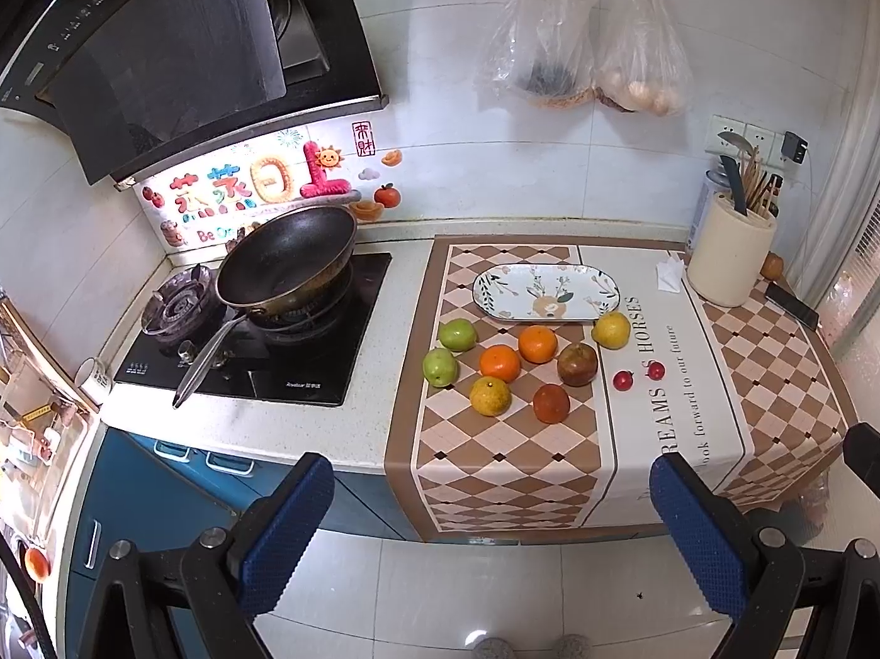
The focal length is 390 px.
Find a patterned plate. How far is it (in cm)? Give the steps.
Location: (506, 291)
Endpoints: (472, 292), (619, 292)
Apparent span = 619 - 472 = 147 px
Real span ≈ 28.2 cm
Distance = focal length × real span / apparent span = 390 × 28.2 / 147 = 74.8 cm
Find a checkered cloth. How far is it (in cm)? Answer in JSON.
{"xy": [506, 472], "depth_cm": 51.6}
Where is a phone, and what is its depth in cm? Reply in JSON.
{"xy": [800, 310], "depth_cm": 68.5}
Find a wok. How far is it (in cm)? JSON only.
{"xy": [286, 262], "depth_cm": 73.9}
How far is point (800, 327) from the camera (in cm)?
66.2
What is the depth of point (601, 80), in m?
0.552
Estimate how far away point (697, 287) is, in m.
0.730
